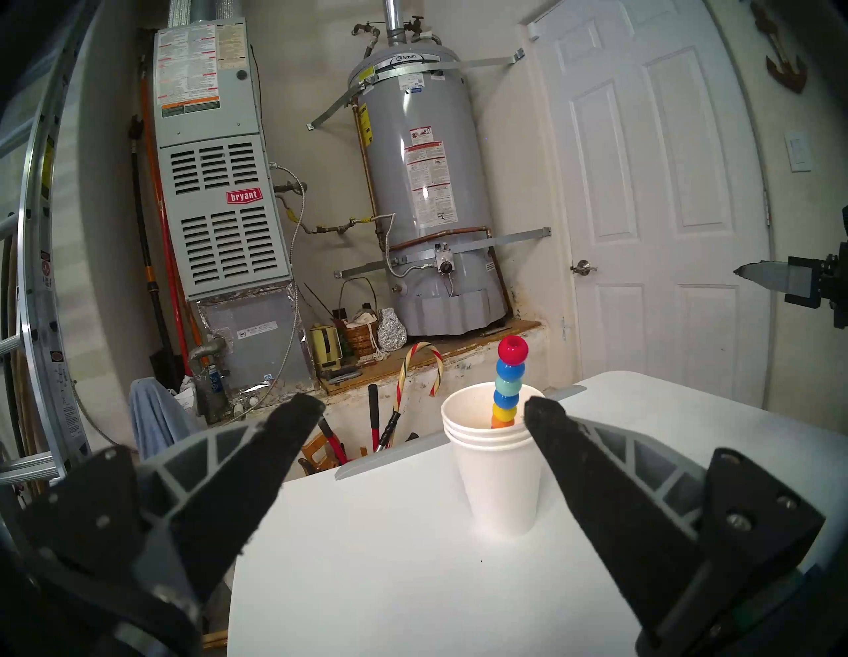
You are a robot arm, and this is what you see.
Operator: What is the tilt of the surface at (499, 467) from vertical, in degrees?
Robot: about 8 degrees
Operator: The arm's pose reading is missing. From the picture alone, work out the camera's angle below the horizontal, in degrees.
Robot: about 13 degrees
